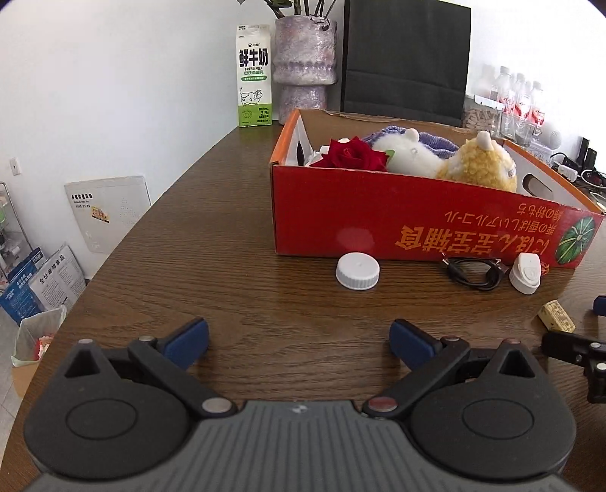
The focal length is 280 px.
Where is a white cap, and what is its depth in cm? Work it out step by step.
Pixel: (357, 271)
Opposite edges: (336, 268), (379, 274)
Span in pixels = sqrt((379 - 336)^2 + (274 - 268)^2) = 43 px
True span ≈ 3.0 cm
Depth = focal length * true span / span in pixels = 280 * 3.0 / 43 = 19.5 cm
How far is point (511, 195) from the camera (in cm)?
15.8
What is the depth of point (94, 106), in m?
0.614
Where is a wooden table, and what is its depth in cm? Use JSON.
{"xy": [212, 227], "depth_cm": 24.8}
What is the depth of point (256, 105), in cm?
54.1
